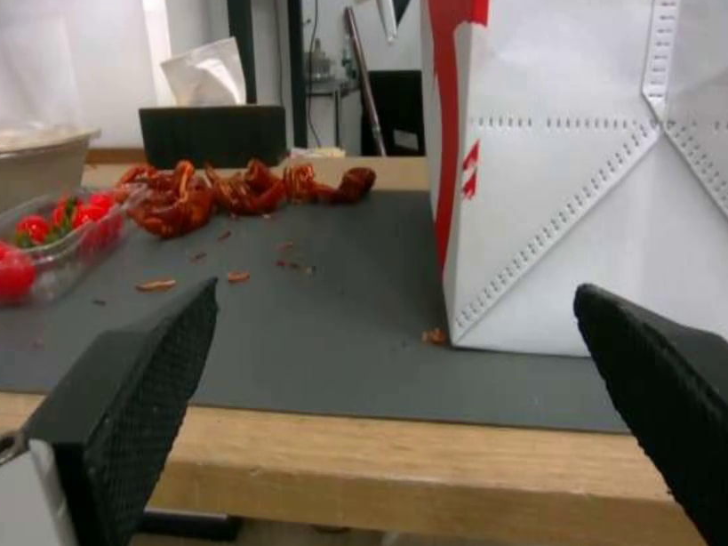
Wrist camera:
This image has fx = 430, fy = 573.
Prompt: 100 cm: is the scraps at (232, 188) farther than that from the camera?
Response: No.

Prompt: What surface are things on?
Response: A dark grey mat on a wooden table

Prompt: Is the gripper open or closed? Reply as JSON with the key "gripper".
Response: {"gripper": "open"}

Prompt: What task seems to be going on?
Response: Clearing food scraps off a table

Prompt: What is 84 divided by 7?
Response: 84 divided by 7 is 12.

